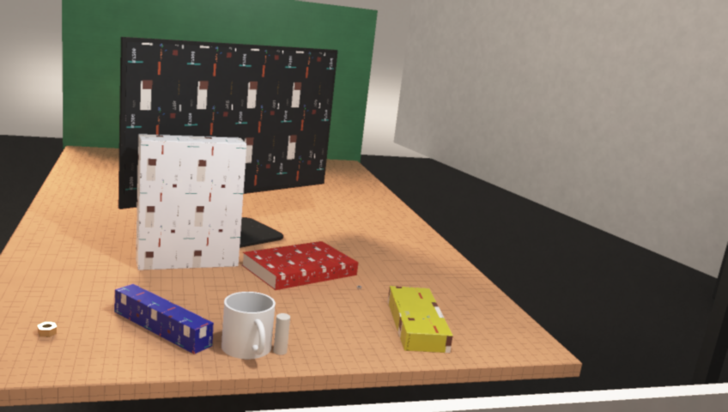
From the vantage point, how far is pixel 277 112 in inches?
65.07

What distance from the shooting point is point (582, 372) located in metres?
2.56

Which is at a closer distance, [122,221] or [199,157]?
[199,157]

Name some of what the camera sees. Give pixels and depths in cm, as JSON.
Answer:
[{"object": "monitor", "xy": [230, 104], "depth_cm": 155.1}, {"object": "nut", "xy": [46, 330], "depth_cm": 109.5}, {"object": "mug", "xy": [247, 327], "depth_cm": 108.9}, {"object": "box", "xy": [164, 318], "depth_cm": 112.8}]

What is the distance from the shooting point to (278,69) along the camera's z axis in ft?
5.31

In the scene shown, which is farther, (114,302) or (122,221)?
(122,221)

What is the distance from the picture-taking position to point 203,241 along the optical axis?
143.0 centimetres

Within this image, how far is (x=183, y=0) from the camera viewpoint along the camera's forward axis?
7.552ft

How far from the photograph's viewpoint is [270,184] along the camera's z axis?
170.1cm

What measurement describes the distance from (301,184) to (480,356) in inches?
29.67

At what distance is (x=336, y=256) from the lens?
4.987ft

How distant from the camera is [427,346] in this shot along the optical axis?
3.928 feet

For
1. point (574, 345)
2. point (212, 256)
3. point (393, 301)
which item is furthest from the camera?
point (574, 345)

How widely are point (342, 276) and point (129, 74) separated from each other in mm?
611

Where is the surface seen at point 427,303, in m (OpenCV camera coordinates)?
(0.125, 0.190, 1.317)

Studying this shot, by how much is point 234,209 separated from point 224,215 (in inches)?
0.98

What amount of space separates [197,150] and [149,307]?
362 millimetres

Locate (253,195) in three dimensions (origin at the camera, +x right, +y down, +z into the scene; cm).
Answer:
(-33.1, -3.2, 202.3)
